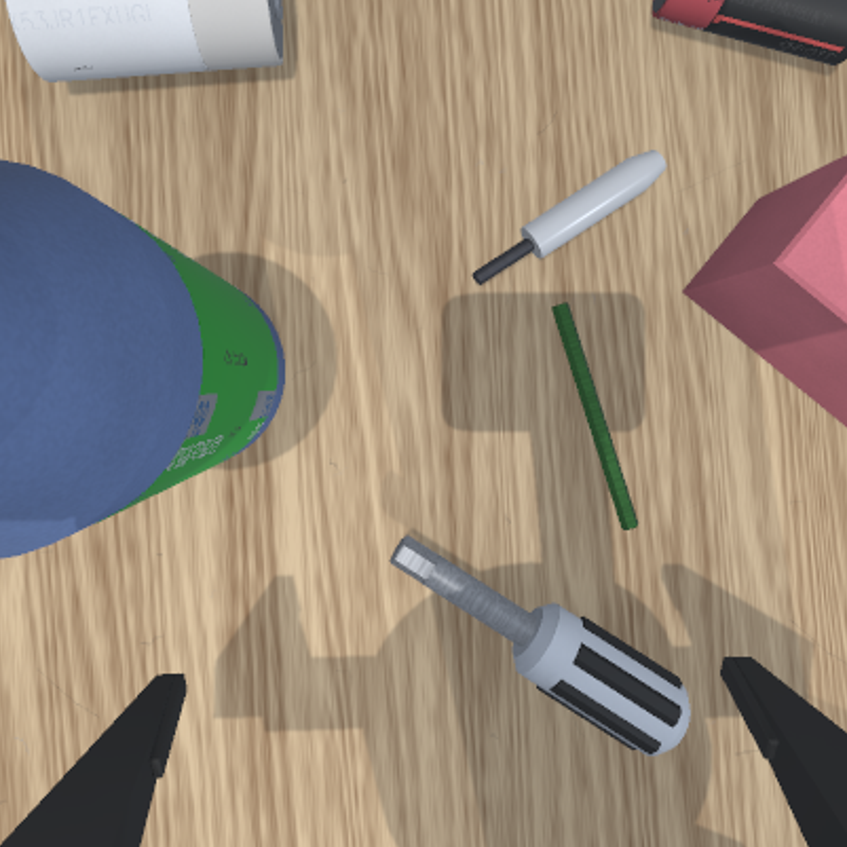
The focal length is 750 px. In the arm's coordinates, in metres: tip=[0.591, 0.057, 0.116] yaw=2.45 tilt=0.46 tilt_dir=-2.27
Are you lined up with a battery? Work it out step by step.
Battery: pixel (144, 1)
Where the gripper would land: (431, 579)
Error right in the image: about -0.065 m
Error up in the image: about 0.141 m
Image right, in the arm's axes = (cos(yaw), sin(yaw)) = (cos(2.45), sin(2.45)) = (-0.770, 0.638)
Image up, in the arm's axes = (-sin(yaw), cos(yaw)) = (-0.638, -0.770)
Move = error right * image right + error up * image up = -0.065 * (-0.770, 0.638) + 0.141 * (-0.638, -0.770) = (-0.040, -0.150) m
Goal = tip + move = (0.591, 0.057) + (-0.040, -0.150) = (0.551, -0.093) m
Distance to move = sqrt((-0.040)^2 + (-0.150)^2) = 0.155 m
Lined up (within 0.02 m)? 0.155 >= 0.02, so no
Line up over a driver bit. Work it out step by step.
Driver bit: pixel (594, 417)
Where the gripper would land: (431, 579)
Error right in the image: about 0.045 m
Error up in the image: about 0.040 m
Image right, in the arm's axes = (cos(yaw), sin(yaw)) = (cos(2.45), sin(2.45)) = (-0.770, 0.638)
Image up, in the arm's axes = (-sin(yaw), cos(yaw)) = (-0.638, -0.770)
Move = error right * image right + error up * image up = 0.045 * (-0.770, 0.638) + 0.040 * (-0.638, -0.770) = (-0.060, -0.002) m
Goal = tip + move = (0.591, 0.057) + (-0.060, -0.002) = (0.531, 0.055) m
Distance to move = sqrt((-0.060)^2 + (-0.002)^2) = 0.060 m
Lined up already (within 0.02 m)? 0.060 >= 0.02, so no
